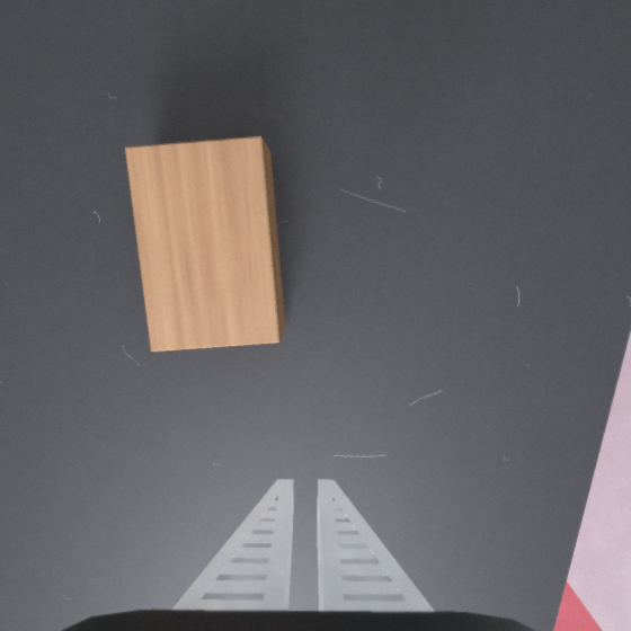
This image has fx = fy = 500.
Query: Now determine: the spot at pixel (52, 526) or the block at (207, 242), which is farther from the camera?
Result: The spot at pixel (52, 526) is further away.
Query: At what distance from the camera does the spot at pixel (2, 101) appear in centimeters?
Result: Looks like 18.6 cm.
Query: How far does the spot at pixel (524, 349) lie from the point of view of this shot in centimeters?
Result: Somewhere near 19.8 cm.
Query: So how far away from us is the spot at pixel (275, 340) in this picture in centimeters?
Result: About 16.7 cm from the camera.
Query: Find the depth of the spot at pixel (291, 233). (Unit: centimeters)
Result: That's 19.2 cm.
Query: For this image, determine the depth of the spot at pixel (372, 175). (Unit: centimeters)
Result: That's 18.8 cm.
